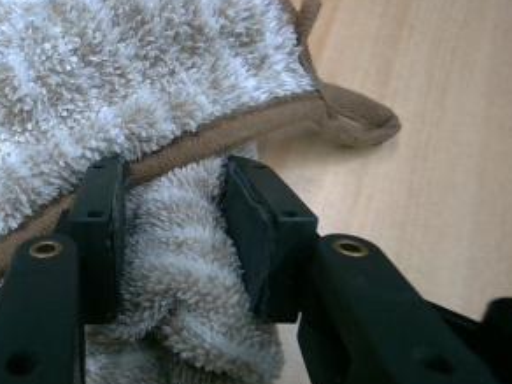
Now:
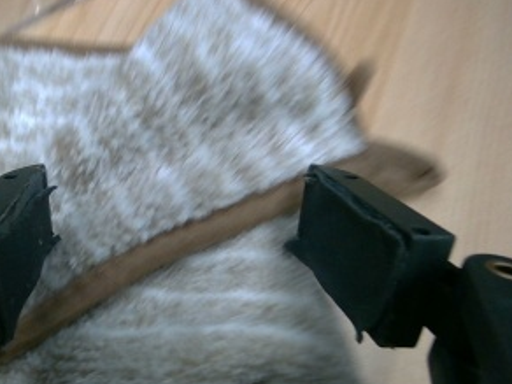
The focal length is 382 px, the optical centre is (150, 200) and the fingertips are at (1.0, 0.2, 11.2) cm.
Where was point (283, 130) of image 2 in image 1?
[225, 64]
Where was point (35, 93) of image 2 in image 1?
out of view
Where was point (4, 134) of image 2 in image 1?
out of view
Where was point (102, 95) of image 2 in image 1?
[36, 29]
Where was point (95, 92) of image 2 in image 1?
[29, 26]
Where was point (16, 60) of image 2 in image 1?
out of view
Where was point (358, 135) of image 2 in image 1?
[306, 74]
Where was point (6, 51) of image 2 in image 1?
out of view
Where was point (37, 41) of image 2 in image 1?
out of view
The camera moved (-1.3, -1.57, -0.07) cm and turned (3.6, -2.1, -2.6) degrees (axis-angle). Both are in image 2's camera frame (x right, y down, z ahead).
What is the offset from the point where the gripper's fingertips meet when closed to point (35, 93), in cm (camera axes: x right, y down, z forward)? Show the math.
Match in image 1: out of view, so can't triangulate
Estimated depth ≈ 13.6 cm
Right of the camera = (x - centre x) · depth / focal length = (35 - 150) · 13.6 / 382 = -4.1 cm
Down from the camera = (y - centre y) · depth / focal length = (93 - 200) · 13.6 / 382 = -3.8 cm
Offset = (right, down, depth) - fingertips = (-4.1, -3.8, 13.6) - (1.0, 0.2, 11.2) = (-5.1, -4.0, 2.4) cm
Would closing now pinch that exact spot? no
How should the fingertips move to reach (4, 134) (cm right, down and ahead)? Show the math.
Match in image 1: out of view, so can't triangulate
Estimated depth ≈ 12.9 cm
Right of the camera = (x - centre x) · depth / focal length = (4 - 150) · 12.9 / 382 = -4.9 cm
Down from the camera = (y - centre y) · depth / focal length = (134 - 200) · 12.9 / 382 = -2.2 cm
Offset = (right, down, depth) - fingertips = (-4.9, -2.2, 12.9) - (1.0, 0.2, 11.2) = (-5.9, -2.4, 1.7) cm
Would closing now pinch that exact spot? no
